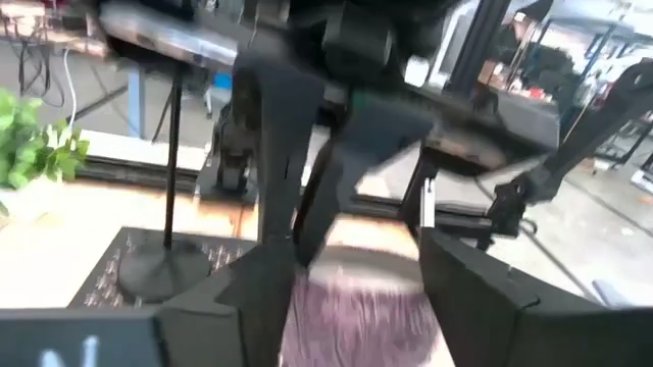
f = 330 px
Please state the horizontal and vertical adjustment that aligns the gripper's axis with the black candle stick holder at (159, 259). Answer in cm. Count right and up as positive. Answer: -14.5, -8.8
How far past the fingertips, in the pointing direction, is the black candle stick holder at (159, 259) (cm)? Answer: 12.9
